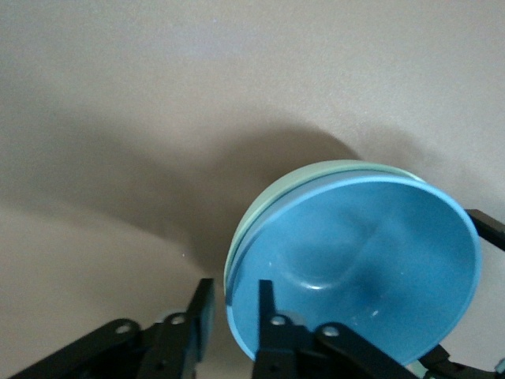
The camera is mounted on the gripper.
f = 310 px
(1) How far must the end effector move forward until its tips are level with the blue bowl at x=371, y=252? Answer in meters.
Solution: 0.037
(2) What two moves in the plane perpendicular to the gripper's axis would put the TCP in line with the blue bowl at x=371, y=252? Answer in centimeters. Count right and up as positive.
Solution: 8.6, 2.0
